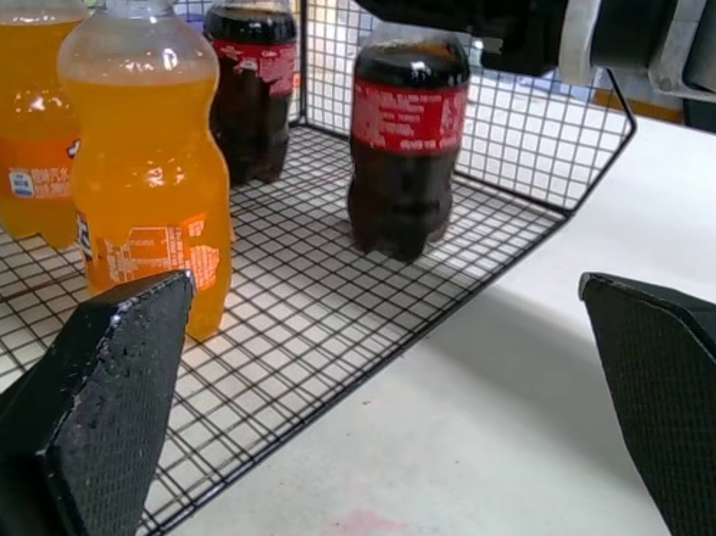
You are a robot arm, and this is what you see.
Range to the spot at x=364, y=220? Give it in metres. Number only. 0.319
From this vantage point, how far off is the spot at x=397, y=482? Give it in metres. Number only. 0.204
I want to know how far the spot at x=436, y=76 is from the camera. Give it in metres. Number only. 0.264
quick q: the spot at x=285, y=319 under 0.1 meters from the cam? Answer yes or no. no
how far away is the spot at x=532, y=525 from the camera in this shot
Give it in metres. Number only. 0.194
